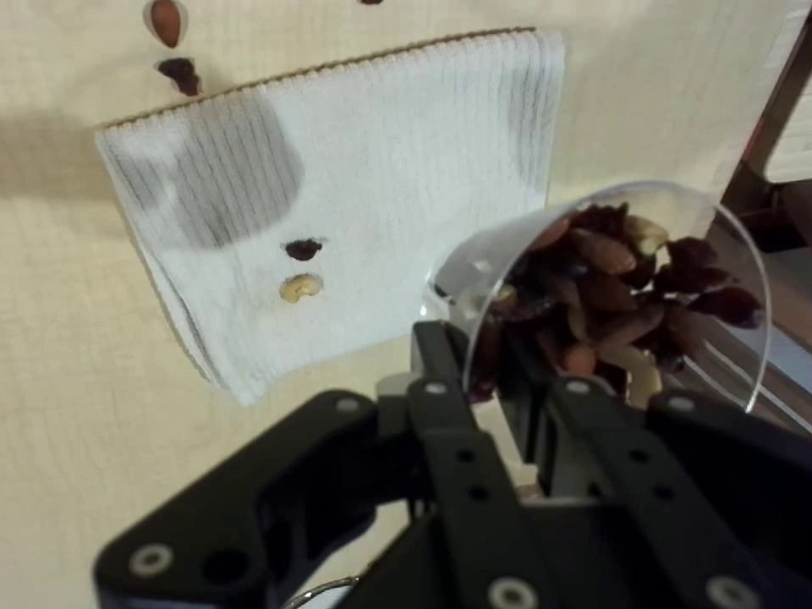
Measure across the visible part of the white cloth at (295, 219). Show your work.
True size: about 23.3 cm
Opposite edges: (149, 276), (555, 119)
Size in the image = sqrt((555 - 149)^2 + (276 - 119)^2) = 435 px
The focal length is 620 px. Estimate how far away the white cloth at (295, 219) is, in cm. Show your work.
Distance from the camera = focal length * true size / size in the image = 620 * 23.3 / 435 = 33.2 cm
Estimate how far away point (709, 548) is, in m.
0.076
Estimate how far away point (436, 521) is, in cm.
9.1
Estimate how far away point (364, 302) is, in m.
0.381
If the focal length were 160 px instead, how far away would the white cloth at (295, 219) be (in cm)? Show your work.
Distance from the camera = focal length * true size / size in the image = 160 * 23.3 / 435 = 8.6 cm
